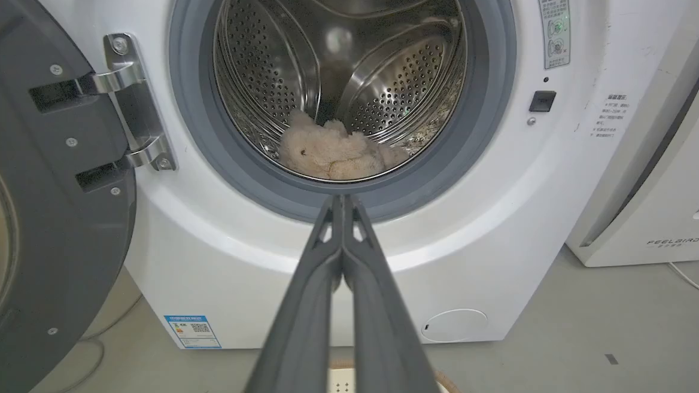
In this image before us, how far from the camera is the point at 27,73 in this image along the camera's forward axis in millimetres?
198

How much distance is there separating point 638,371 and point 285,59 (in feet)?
3.097

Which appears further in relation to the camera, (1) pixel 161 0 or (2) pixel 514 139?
(2) pixel 514 139

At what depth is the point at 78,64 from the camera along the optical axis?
22.2 centimetres

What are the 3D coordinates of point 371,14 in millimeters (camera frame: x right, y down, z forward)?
(44, -377, 588)

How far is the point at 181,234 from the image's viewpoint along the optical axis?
0.369 m

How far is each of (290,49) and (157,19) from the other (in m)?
0.403

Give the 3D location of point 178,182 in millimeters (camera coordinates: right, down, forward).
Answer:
(-205, -16, 348)

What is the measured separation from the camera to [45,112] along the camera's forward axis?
0.215 metres

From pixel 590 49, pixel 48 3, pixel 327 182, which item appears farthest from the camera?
pixel 327 182

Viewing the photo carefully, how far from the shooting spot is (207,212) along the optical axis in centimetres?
37.7

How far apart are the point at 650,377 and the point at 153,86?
0.920m

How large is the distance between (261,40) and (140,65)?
396 mm

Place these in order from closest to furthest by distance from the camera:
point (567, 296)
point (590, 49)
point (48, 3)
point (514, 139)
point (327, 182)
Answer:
point (48, 3) < point (590, 49) < point (514, 139) < point (327, 182) < point (567, 296)

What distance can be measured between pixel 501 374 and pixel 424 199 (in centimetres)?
41.0

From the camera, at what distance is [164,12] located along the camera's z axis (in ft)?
0.808

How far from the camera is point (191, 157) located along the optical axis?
1.084 feet

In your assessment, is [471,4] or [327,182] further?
[327,182]

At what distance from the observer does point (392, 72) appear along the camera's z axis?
66.6 centimetres

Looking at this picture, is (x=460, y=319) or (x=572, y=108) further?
(x=460, y=319)

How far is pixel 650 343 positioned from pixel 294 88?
0.937 meters

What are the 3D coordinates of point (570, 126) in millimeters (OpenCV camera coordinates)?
(237, -75, 308)

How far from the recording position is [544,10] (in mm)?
253
